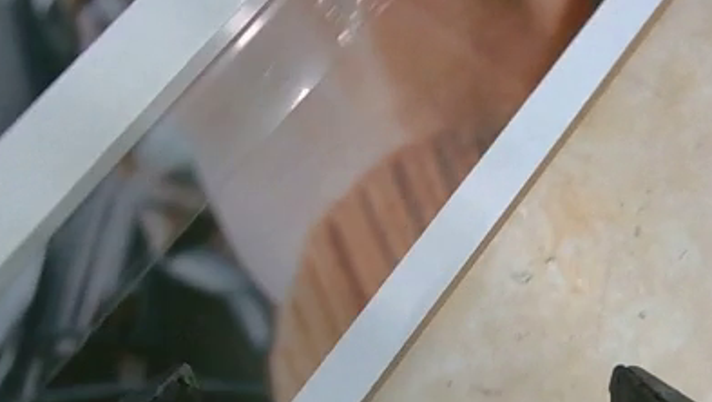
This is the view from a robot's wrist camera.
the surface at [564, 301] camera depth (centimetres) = 25.5
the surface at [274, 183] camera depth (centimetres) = 23.7
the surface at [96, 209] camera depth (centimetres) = 22.5
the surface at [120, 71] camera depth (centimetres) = 22.2
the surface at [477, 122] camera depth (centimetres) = 25.5
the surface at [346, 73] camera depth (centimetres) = 24.8
